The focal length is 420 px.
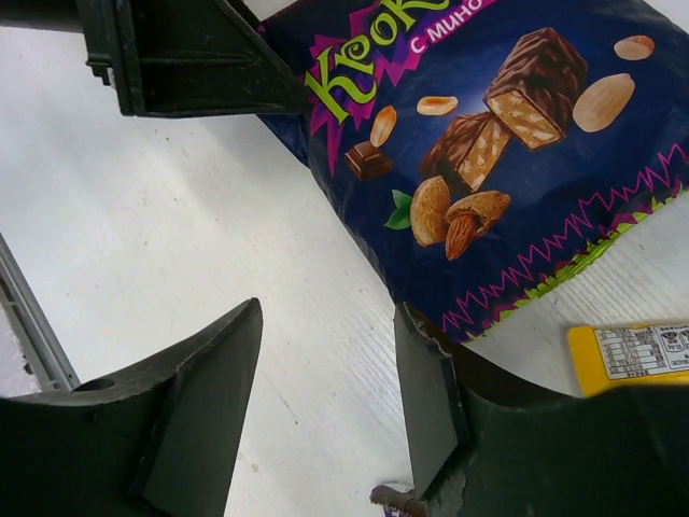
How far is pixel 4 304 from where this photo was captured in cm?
40.2

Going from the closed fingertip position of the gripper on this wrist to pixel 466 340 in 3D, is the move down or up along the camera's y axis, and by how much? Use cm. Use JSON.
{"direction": "down", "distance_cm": 2.0}

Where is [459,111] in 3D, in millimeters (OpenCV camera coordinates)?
(50, -67, 183)

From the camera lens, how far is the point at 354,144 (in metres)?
0.209

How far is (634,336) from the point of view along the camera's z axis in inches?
7.64

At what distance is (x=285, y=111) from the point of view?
214 mm

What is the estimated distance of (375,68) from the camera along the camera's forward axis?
200mm

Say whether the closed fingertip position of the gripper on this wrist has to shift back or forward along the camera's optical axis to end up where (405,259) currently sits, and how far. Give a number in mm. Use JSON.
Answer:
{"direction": "forward", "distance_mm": 50}

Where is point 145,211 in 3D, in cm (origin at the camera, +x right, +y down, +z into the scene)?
(-15.9, -4.3, 33.6)

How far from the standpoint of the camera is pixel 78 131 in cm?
37.1

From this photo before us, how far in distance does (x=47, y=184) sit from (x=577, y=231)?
0.431 metres

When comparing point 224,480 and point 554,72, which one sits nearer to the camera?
point 224,480

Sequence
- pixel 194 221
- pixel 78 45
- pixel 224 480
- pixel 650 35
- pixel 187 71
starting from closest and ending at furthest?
1. pixel 224 480
2. pixel 650 35
3. pixel 187 71
4. pixel 194 221
5. pixel 78 45

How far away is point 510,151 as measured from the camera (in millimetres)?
176

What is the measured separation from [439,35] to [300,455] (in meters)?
0.255

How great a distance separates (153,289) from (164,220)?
55mm

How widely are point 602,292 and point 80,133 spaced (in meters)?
0.419

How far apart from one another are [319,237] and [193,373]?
0.195 metres

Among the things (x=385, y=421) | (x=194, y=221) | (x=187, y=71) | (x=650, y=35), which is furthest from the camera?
(x=194, y=221)

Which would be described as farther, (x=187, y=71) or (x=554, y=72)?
(x=187, y=71)

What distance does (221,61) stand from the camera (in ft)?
0.625

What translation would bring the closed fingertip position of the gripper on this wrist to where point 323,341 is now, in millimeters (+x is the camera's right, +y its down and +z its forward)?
(-7, 33, 122)

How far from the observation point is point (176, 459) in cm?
7.6

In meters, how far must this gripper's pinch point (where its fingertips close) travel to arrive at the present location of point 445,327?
0.073

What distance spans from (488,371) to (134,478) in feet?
0.218

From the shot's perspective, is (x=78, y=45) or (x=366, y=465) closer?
(x=366, y=465)

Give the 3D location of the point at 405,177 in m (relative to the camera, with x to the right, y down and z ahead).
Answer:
(0.028, -0.040, 0.194)
